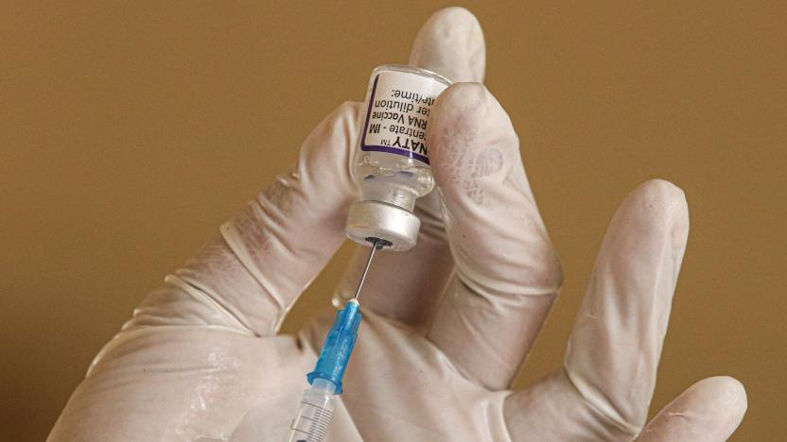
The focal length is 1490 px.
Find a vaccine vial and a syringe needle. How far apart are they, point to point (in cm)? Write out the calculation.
Vaccine vial: at (393, 155), depth ≈ 28.5 cm
Syringe needle: at (368, 263), depth ≈ 28.7 cm
Offset across the image ≈ 2.1 cm
Depth offset = 28.7 - 28.5 = 0.2 cm
Total distance = sqrt(offset across the image^2 + depth offset^2) = sqrt(2.1^2 + 0.2^2) = 2.1 cm
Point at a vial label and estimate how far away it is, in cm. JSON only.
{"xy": [400, 114], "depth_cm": 28.5}
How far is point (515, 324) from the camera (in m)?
0.308
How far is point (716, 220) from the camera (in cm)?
42.3
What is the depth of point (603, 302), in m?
0.295
